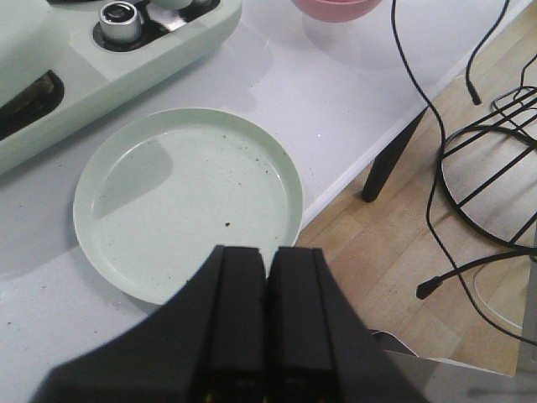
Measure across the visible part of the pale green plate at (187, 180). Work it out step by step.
Real size: about 18.2 cm
Edge pixels: (77, 236), (292, 162)
Size in the image = sqrt((292 - 77)^2 + (236 - 162)^2) = 227 px
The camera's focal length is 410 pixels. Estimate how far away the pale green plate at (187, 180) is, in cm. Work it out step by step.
Distance = focal length * real size / size in the image = 410 * 18.2 / 227 = 32.9 cm
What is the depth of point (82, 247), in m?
0.302
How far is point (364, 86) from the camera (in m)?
0.453
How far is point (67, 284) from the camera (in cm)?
30.8
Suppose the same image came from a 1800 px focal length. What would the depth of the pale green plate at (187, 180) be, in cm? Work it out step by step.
Distance = focal length * real size / size in the image = 1800 * 18.2 / 227 = 144.3 cm
